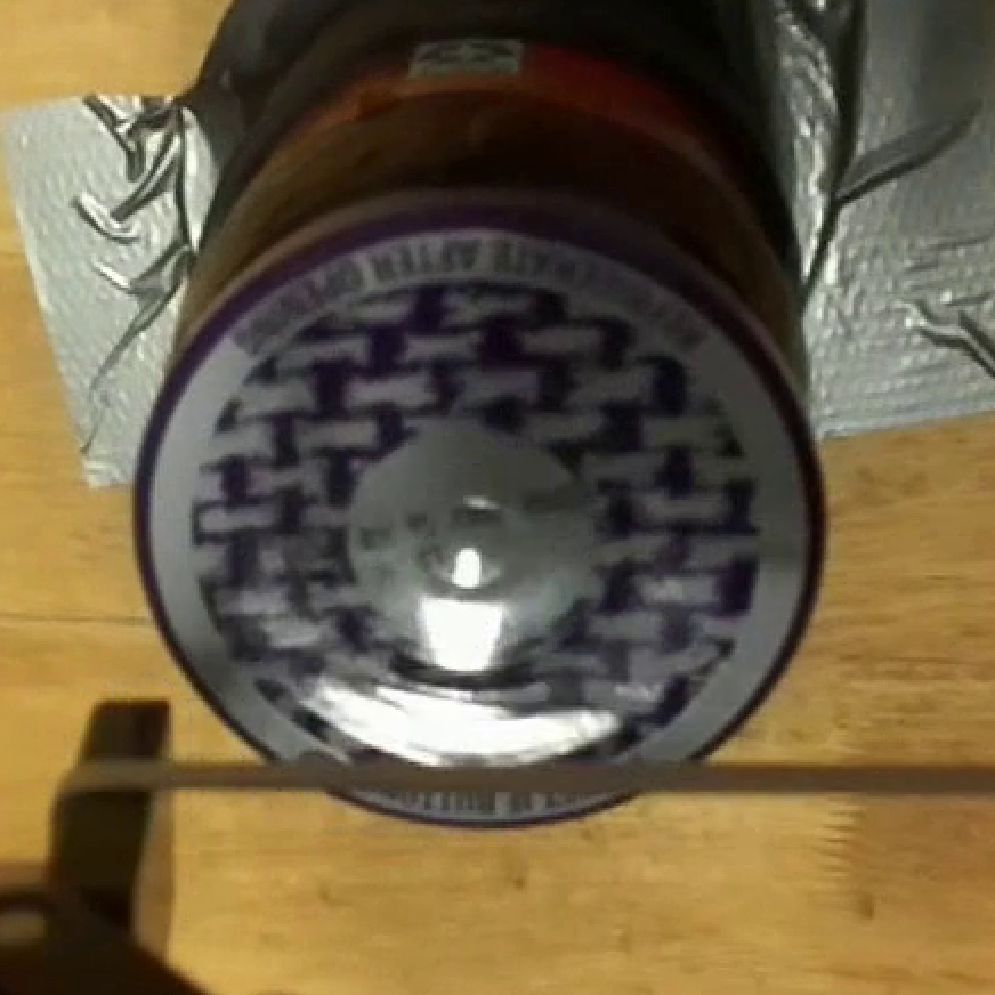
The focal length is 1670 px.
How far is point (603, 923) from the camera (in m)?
0.343
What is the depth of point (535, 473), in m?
0.159
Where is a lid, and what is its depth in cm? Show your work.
Pixel: (475, 468)
Edge pixels: (138, 479), (818, 479)
Span in pixels = 818 - 138 = 680 px
Actual span ≈ 6.4 cm
Depth = focal length * actual span / span in pixels = 1670 * 6.4 / 680 = 15.7 cm
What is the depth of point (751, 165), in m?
0.217
